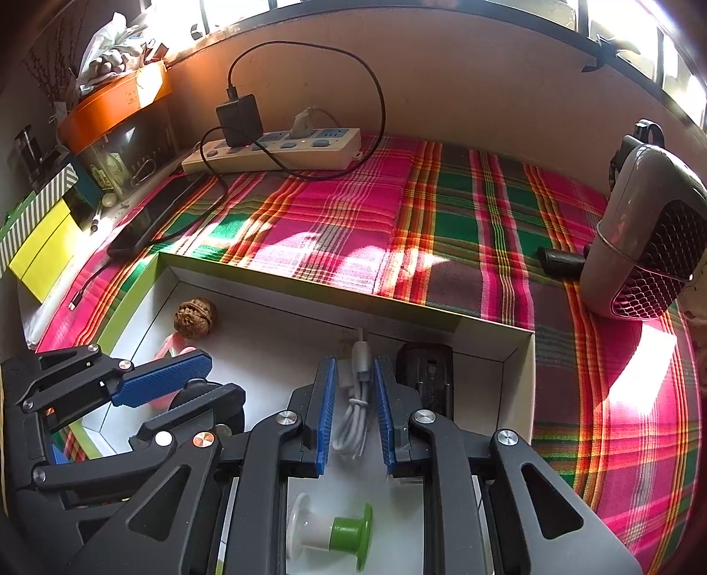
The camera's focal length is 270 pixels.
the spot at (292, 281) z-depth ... 13.4 centimeters
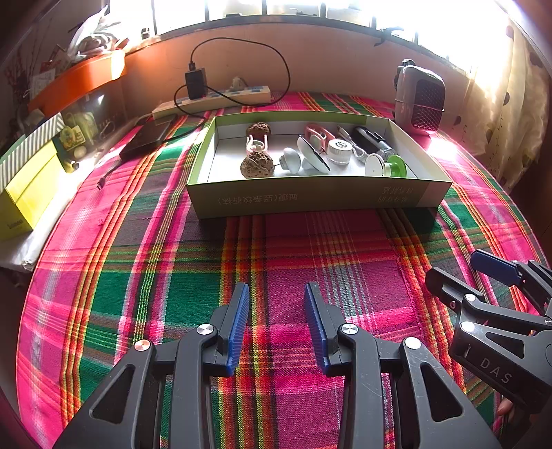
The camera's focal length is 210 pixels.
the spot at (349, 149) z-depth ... 20.1 centimeters
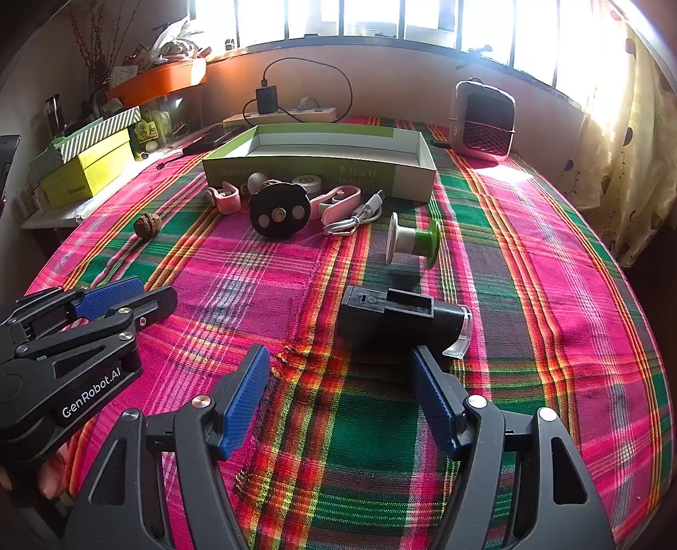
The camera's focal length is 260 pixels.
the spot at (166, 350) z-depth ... 12.2 centimeters
